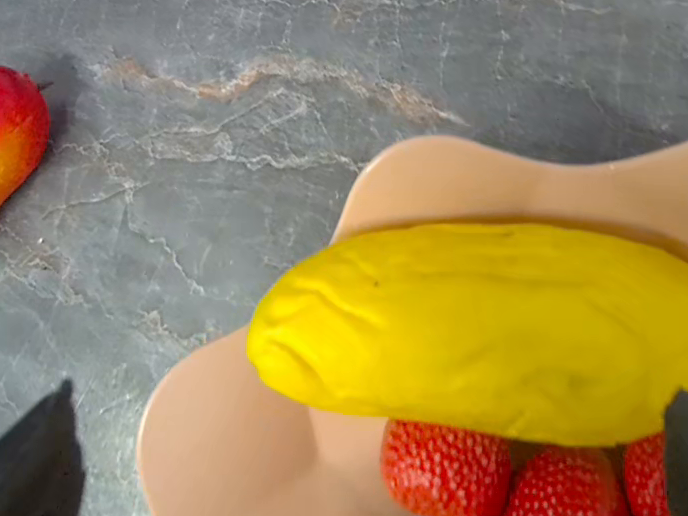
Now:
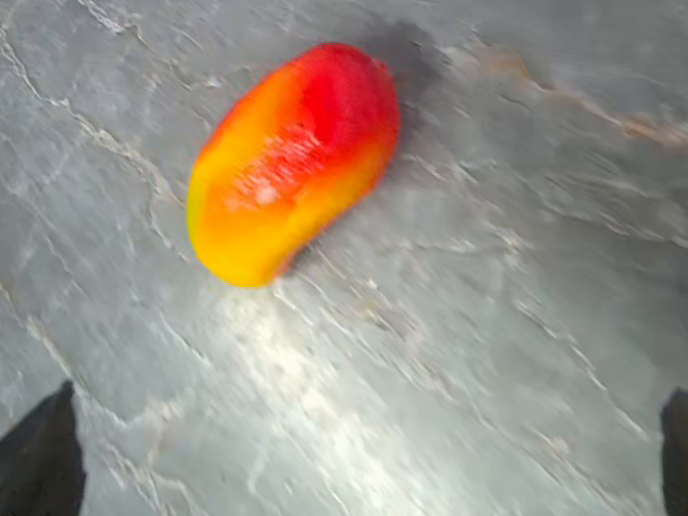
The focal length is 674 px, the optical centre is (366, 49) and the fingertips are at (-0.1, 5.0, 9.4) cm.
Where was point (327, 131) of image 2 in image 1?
out of view
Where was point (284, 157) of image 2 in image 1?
out of view
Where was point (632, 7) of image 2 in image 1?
[203, 13]
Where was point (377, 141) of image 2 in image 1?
[20, 126]
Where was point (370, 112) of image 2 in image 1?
[12, 106]
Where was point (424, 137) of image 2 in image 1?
[77, 129]
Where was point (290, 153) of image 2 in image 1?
out of view
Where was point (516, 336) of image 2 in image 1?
[129, 249]
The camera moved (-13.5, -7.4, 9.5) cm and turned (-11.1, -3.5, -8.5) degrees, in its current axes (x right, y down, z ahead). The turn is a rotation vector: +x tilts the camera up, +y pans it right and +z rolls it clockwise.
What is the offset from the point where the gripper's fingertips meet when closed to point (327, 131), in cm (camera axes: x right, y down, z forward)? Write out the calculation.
Match in image 1: out of view, so can't triangulate
Depth by eye ≈ 19.6 cm
Right of the camera ≈ -1.1 cm
Down from the camera ≈ 2.2 cm
From the fingertips = (right, down, depth) − fingertips = (-1.1, 2.2, 19.6) − (-0.1, 5.0, 9.4) = (-1.0, -2.8, 10.2) cm
Between the fingers? no
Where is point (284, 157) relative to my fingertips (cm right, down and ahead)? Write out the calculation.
Match in image 1: out of view, so can't triangulate
Depth by eye ≈ 19.5 cm
Right of the camera ≈ -2.4 cm
Down from the camera ≈ 2.9 cm
From the fingertips = (right, down, depth) − fingertips = (-2.4, 2.9, 19.5) − (-0.1, 5.0, 9.4) = (-2.3, -2.1, 10.1) cm
Between the fingers? no
